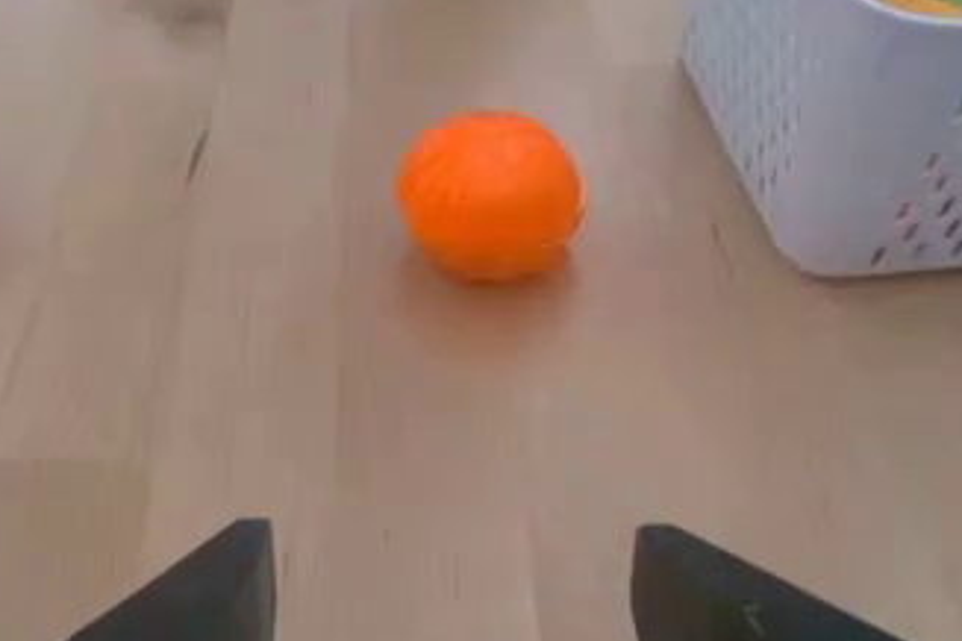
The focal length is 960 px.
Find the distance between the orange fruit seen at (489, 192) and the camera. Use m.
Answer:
0.258 m
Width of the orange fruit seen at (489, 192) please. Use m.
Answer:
0.052 m
